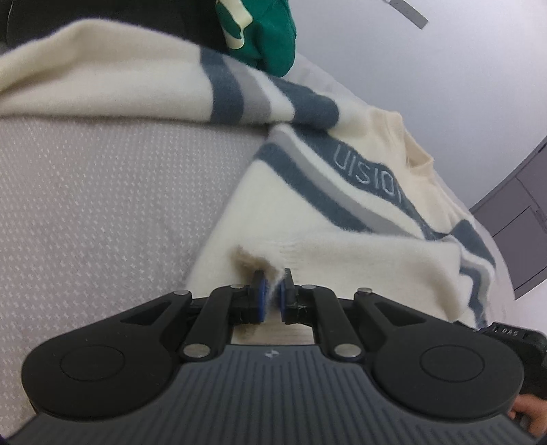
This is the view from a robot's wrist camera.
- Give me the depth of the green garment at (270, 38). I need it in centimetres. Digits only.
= 32.0
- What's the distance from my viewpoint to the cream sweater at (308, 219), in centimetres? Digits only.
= 22.8
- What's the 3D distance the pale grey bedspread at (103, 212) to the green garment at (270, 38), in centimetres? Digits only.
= 34.6
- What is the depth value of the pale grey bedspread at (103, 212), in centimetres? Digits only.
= 14.8
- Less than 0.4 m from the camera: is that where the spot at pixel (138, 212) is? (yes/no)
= yes
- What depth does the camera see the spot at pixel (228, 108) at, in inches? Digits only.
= 9.6
